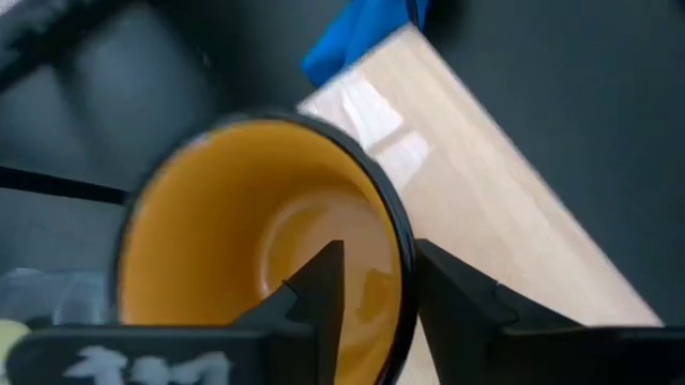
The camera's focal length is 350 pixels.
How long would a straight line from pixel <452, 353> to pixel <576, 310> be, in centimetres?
About 12.0 cm
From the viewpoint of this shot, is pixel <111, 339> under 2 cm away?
No
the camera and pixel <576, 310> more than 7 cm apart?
Yes
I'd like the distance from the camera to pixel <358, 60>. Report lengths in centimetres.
About 22.6 cm
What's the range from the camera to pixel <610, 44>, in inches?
About 8.5 in
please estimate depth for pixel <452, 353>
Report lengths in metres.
About 0.076 m
